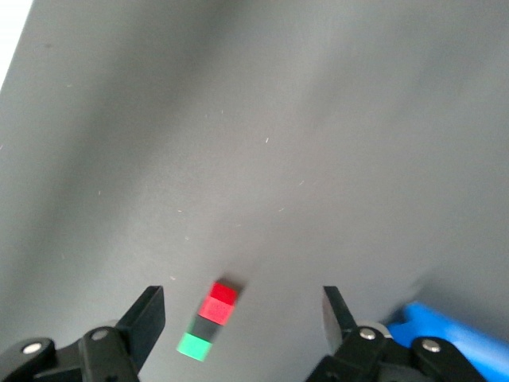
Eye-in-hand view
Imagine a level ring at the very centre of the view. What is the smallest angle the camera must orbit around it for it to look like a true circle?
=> about 15 degrees
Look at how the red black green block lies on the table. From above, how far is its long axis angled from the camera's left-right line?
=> about 62 degrees
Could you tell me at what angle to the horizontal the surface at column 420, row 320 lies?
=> about 76 degrees
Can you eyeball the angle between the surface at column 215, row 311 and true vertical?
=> about 88 degrees
